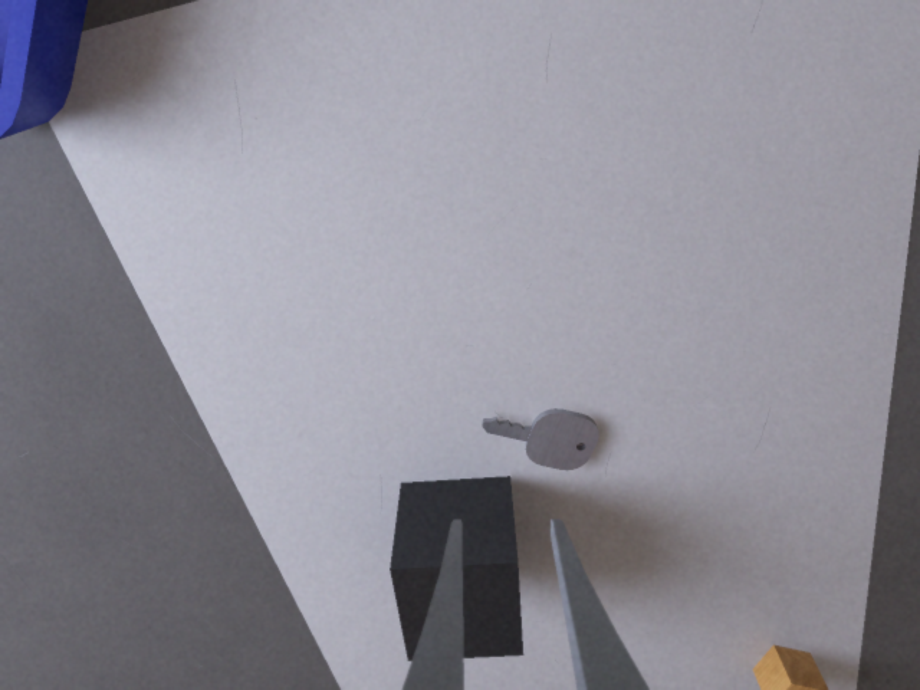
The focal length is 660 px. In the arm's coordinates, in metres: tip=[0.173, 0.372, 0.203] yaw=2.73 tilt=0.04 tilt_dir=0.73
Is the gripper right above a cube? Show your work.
Cube: pixel (788, 670)
Where the gripper would land: (488, 288)
Gap right in the picture ≈ 0.149 m
Gap up in the picture ≈ -0.200 m
Picture right, in the arm's axes = (cos(yaw), sin(yaw)) = (cos(2.73), sin(2.73)) = (-0.916, 0.400)
Picture up, in the arm's axes = (-sin(yaw), cos(yaw)) = (-0.400, -0.916)
Move = gap right × picture right + gap up × picture up = 0.149 × (-0.916, 0.400) + (-0.200) × (-0.400, -0.916) = (-0.056, 0.243) m
Target = tip + move = (0.173, 0.372) + (-0.056, 0.243) = (0.117, 0.615) m
Distance to move = √((-0.056)² + 0.243²) = 0.249 m
Lined up (within 0.02 m)? 0.249 ≥ 0.02, so no
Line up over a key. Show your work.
Key: pixel (552, 437)
Where the gripper would land: (488, 288)
Gap right in the picture ≈ 0.027 m
Gap up in the picture ≈ -0.065 m
Picture right, in the arm's axes = (cos(yaw), sin(yaw)) = (cos(2.73), sin(2.73)) = (-0.916, 0.400)
Picture up, in the arm's axes = (-sin(yaw), cos(yaw)) = (-0.400, -0.916)
Move = gap right × picture right + gap up × picture up = 0.027 × (-0.916, 0.400) + (-0.065) × (-0.400, -0.916) = (0.001, 0.070) m
Target = tip + move = (0.173, 0.372) + (0.001, 0.070) = (0.174, 0.442) m
Distance to move = √(0.001² + 0.070²) = 0.070 m
Already lined up (within 0.02 m)? 0.070 ≥ 0.02, so no
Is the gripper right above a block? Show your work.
Block: pixel (482, 561)
Where the gripper would land: (488, 288)
Gap right in the picture ≈ -0.002 m
Gap up in the picture ≈ -0.088 m
Picture right, in the arm's axes = (cos(yaw), sin(yaw)) = (cos(2.73), sin(2.73)) = (-0.916, 0.400)
Picture up, in the arm's axes = (-sin(yaw), cos(yaw)) = (-0.400, -0.916)
Move = gap right × picture right + gap up × picture up = -0.002 × (-0.916, 0.400) + (-0.088) × (-0.400, -0.916) = (0.037, 0.080) m
Target = tip + move = (0.173, 0.372) + (0.037, 0.080) = (0.210, 0.452) m
Distance to move = √(0.037² + 0.080²) = 0.088 m
Lined up (within 0.02 m)? 0.088 ≥ 0.02, so no
